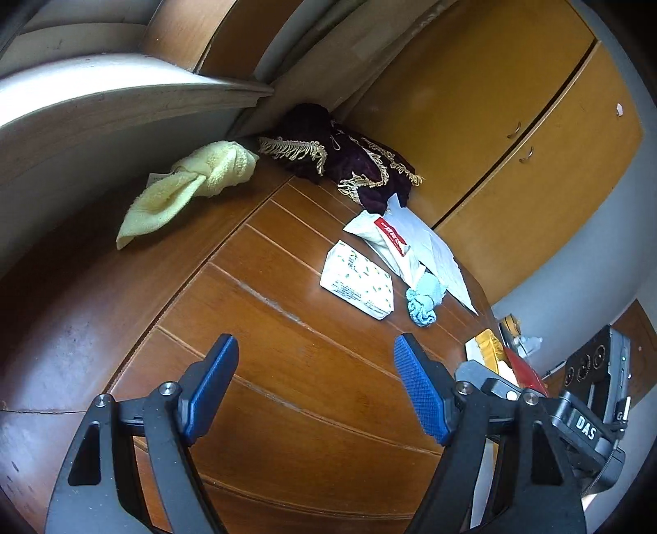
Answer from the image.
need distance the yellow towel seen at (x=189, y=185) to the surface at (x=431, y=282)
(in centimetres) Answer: About 28.7 centimetres, straight-line.
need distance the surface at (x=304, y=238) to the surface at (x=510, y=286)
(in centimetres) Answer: About 86.9 centimetres, straight-line.
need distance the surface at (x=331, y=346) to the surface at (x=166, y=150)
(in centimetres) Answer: About 22.5 centimetres, straight-line.
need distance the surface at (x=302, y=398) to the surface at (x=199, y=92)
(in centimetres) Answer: About 24.1 centimetres, straight-line.
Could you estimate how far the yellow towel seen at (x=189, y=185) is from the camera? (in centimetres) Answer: About 17.3 centimetres.
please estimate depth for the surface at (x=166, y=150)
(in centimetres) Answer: I'd estimate 18.4 centimetres.
